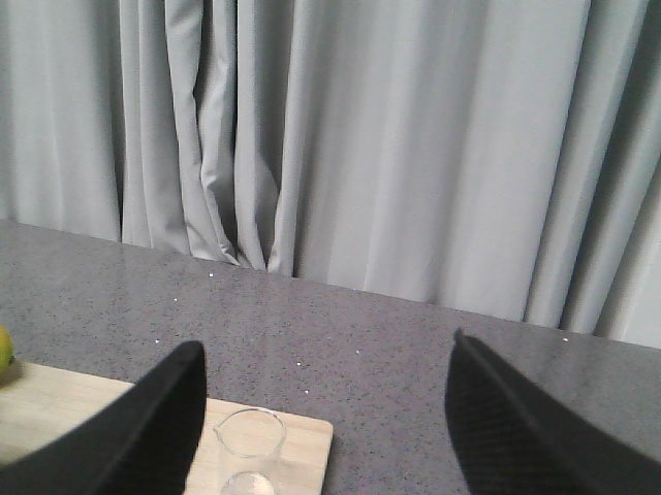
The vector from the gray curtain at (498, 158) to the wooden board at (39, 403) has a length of fifty-eight centimetres.
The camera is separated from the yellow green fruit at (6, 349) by forty-five centimetres.
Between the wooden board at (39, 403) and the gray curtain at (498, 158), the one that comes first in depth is the wooden board.
